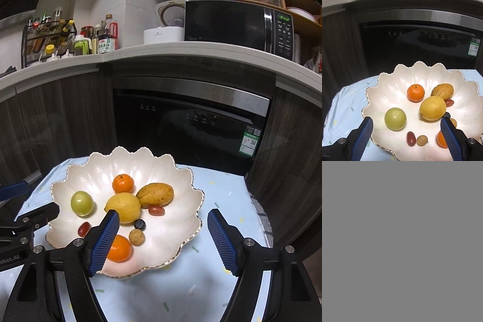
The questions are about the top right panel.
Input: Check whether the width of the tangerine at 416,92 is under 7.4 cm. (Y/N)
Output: Y.
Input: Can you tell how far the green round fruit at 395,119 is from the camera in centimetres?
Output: 22 cm.
